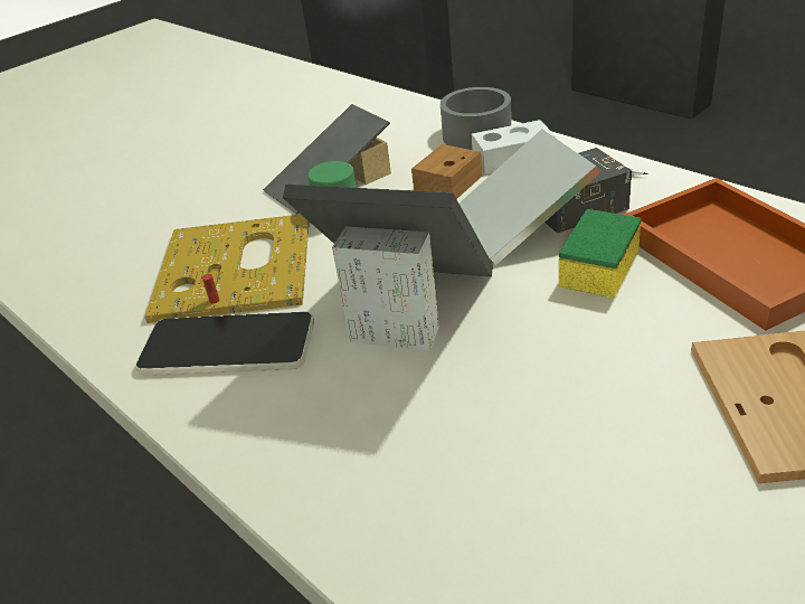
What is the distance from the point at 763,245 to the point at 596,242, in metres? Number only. 0.174
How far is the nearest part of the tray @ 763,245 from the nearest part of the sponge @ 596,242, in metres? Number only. 0.007
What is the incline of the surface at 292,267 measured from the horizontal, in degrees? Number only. 0
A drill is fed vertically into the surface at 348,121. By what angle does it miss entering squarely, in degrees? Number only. 24
